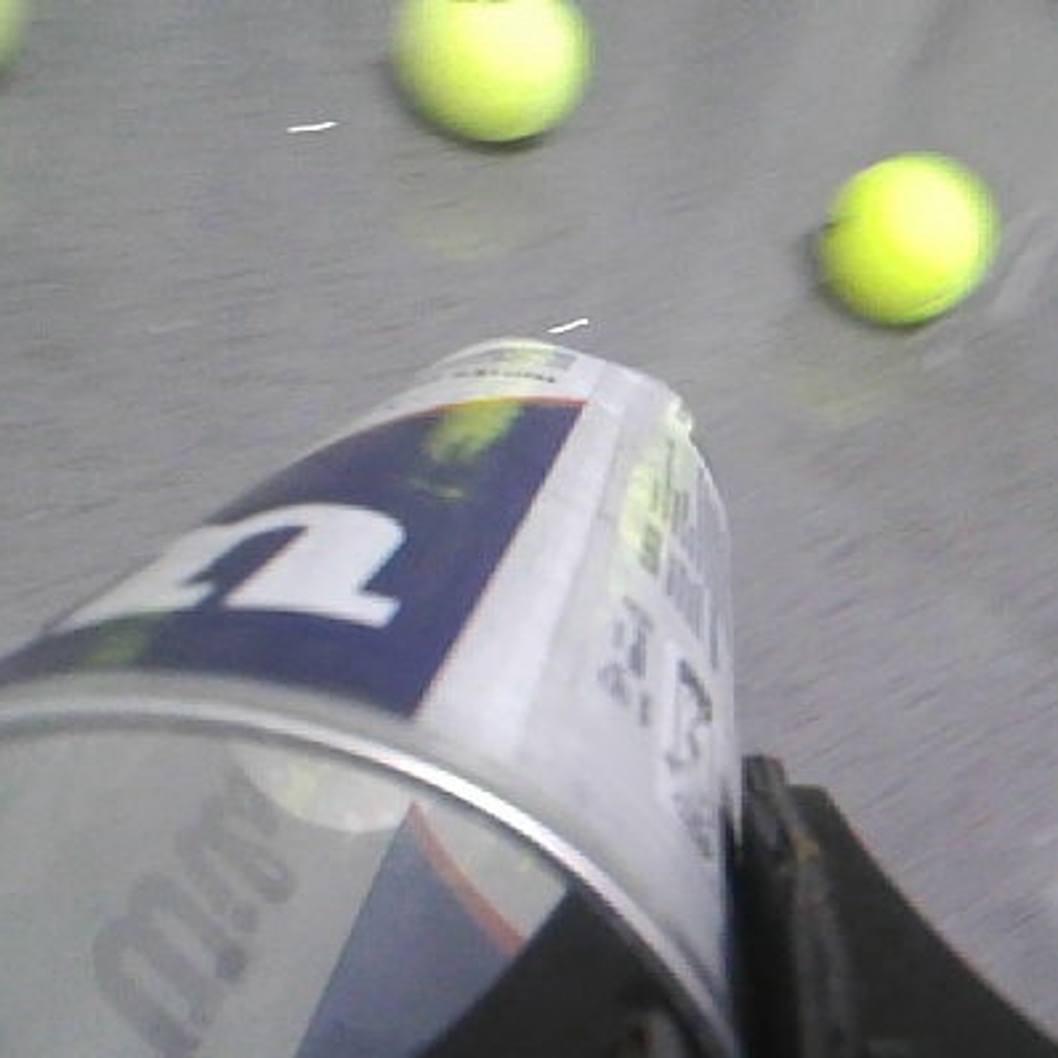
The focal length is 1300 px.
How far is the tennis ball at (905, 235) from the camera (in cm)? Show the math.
True span ≈ 7.0 cm
Edge pixels: (850, 180), (967, 297)
Span in the image = √((967 − 850)² + (297 − 180)²) = 165 px
Depth = focal length × true span ÷ span in the image = 1300 × 7.0 ÷ 165 = 55.2 cm
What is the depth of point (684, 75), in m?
0.623
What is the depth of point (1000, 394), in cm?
54.6
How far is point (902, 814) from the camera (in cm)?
38.5
